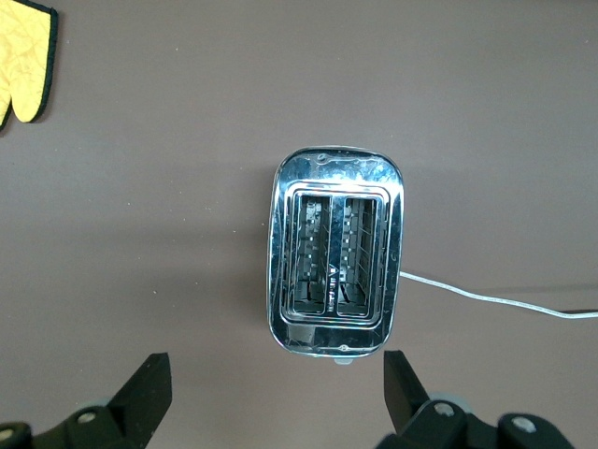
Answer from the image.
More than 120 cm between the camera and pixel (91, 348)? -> No.
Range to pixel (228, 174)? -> 59.5 cm.
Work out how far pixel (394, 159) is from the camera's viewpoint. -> 58.8 cm.
